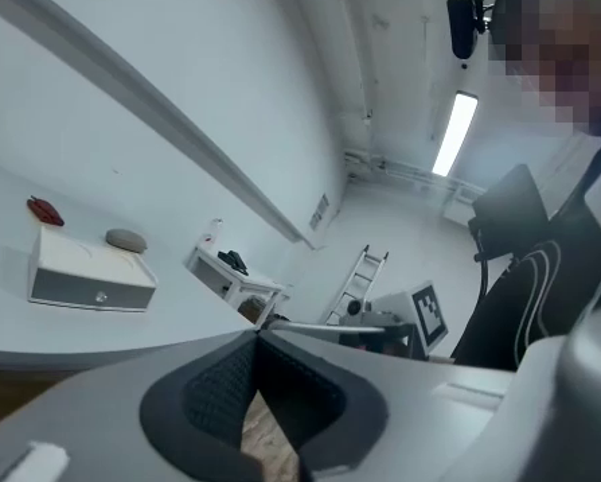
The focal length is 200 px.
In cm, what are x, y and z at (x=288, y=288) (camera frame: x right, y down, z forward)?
(-20.3, 84.8, 355.4)

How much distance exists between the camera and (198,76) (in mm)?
876

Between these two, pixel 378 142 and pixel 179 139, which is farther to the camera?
pixel 378 142

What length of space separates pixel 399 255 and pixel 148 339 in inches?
145.55

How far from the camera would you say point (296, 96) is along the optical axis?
1.705 m

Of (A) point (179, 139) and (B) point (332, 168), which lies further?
(B) point (332, 168)

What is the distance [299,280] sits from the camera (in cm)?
373.9

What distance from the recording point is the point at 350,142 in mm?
3024

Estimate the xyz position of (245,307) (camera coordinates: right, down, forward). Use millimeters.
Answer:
(-723, 907, 2589)

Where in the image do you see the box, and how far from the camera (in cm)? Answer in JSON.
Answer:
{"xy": [90, 275], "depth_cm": 22.7}

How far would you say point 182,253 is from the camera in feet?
4.769

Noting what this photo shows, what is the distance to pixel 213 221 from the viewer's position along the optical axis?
5.304 ft

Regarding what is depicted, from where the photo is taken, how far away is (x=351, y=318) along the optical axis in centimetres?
23.0

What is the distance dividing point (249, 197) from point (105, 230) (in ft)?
4.601

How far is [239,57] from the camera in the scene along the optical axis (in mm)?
1043

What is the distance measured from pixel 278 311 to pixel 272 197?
2353 millimetres

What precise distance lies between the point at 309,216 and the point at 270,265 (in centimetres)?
92.0

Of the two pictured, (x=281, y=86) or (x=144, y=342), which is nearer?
(x=144, y=342)
